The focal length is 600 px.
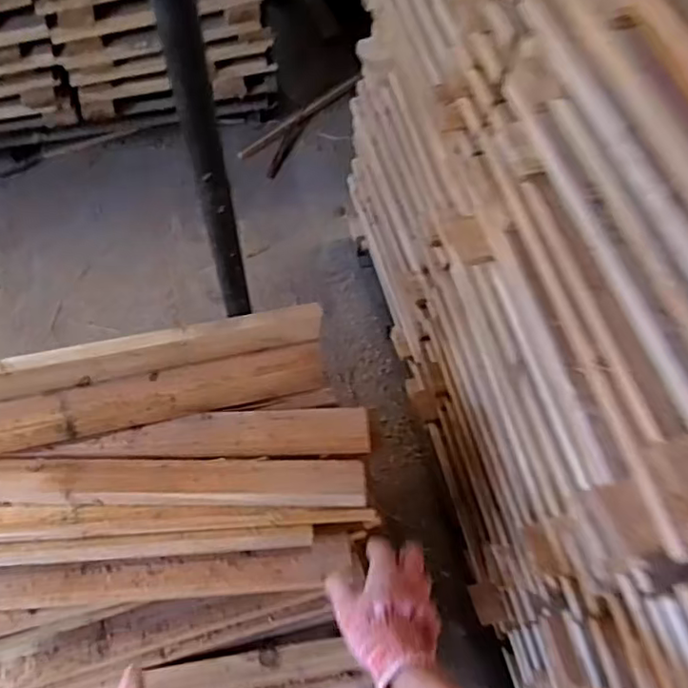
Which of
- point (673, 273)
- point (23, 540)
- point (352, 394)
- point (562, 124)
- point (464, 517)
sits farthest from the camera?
point (352, 394)

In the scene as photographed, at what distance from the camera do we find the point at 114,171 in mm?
1689

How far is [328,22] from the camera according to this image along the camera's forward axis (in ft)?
7.577

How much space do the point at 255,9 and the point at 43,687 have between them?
5.079 feet

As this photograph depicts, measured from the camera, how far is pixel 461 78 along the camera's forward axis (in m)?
0.745

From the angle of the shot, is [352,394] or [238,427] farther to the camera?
[352,394]

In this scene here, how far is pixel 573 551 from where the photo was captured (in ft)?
2.005

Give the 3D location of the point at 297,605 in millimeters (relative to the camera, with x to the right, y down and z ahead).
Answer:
(-62, 344, 744)

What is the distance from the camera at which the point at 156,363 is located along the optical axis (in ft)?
2.392

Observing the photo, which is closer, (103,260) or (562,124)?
(562,124)

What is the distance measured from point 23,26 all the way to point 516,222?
138.2 cm

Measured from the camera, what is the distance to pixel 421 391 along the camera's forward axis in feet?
3.768

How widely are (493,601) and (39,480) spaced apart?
0.709m

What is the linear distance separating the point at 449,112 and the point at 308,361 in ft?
1.153

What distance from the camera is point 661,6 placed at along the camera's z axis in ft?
1.460

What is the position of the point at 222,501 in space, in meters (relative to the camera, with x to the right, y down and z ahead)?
(-0.145, 0.189, 0.682)

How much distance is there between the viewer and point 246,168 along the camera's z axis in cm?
178.0

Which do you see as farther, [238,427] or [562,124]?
[238,427]

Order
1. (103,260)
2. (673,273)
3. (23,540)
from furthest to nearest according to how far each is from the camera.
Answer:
1. (103,260)
2. (23,540)
3. (673,273)

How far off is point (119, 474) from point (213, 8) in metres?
1.303

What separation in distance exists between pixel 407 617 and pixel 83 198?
1.540 meters

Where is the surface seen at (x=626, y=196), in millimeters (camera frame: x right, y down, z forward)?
(219, -111, 505)

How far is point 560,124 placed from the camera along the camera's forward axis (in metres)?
0.583
